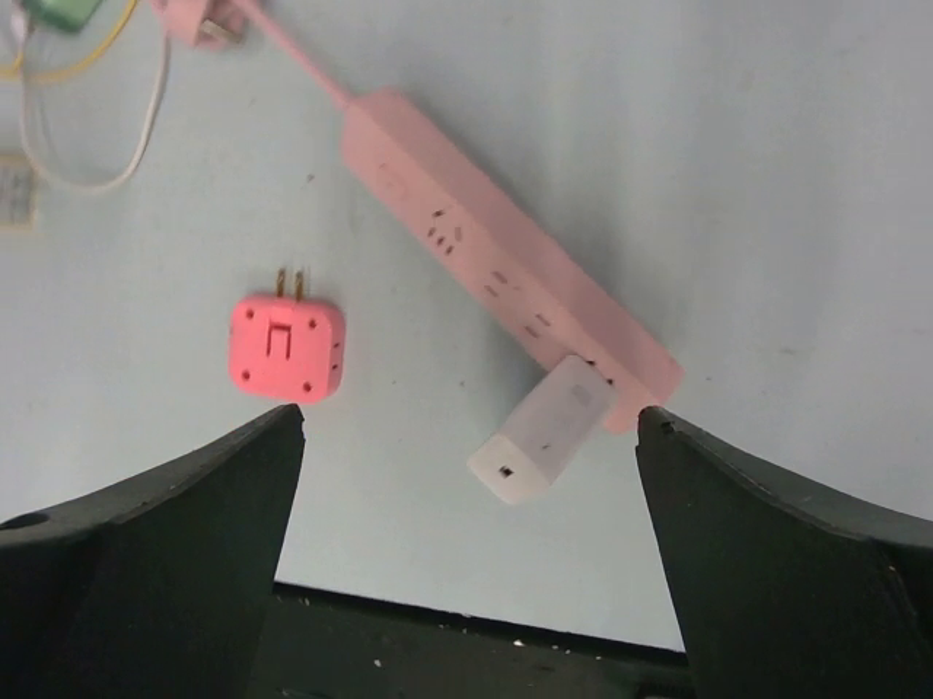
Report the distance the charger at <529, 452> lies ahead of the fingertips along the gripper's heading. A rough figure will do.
Roughly 0.03 meters.
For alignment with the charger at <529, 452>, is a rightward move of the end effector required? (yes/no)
Yes.
